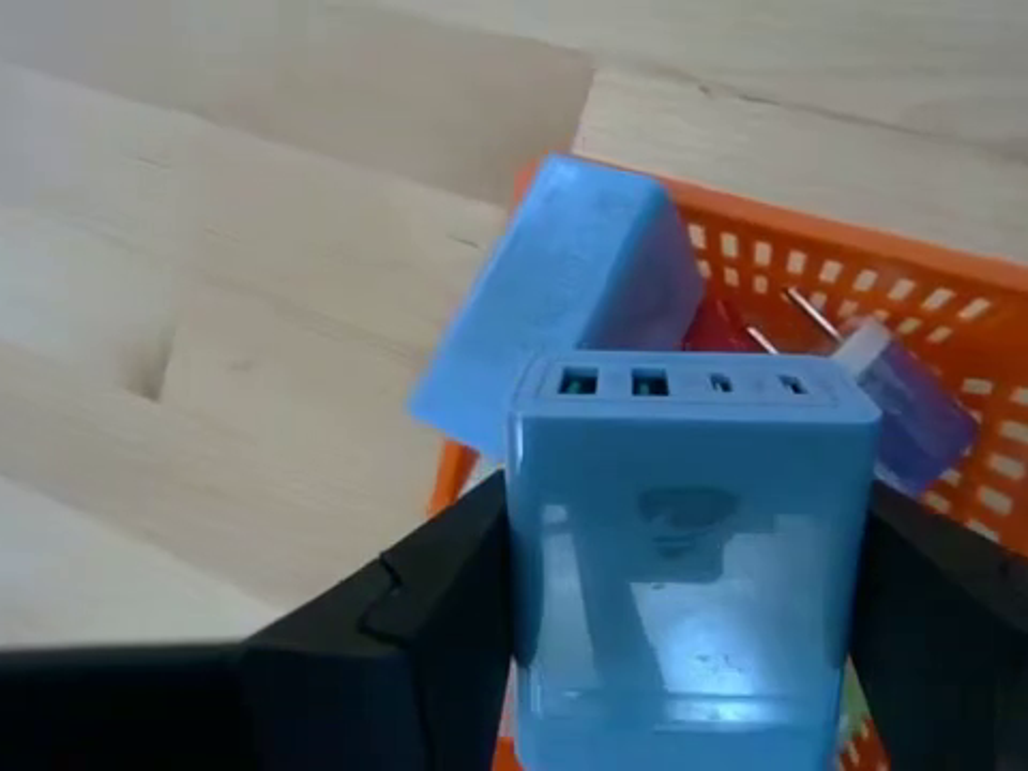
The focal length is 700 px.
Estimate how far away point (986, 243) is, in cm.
16.6
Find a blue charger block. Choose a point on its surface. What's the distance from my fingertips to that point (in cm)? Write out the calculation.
Where the fingertips would meet: pixel (682, 500), depth ≈ 10.9 cm
Blue charger block: pixel (690, 457), depth ≈ 8.0 cm
Forward = object depth - fingertip depth = 8.0 - 10.9 = -2.9 cm
Right of the fingertips ≈ -0.2 cm
Down from the fingertips ≈ -1.0 cm
Straight-line distance = √(forward² + right² + down²) = √((-2.9)² + (-0.2)² + (-1.0)²) = 3.1 cm
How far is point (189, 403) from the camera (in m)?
0.226
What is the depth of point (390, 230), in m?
0.205
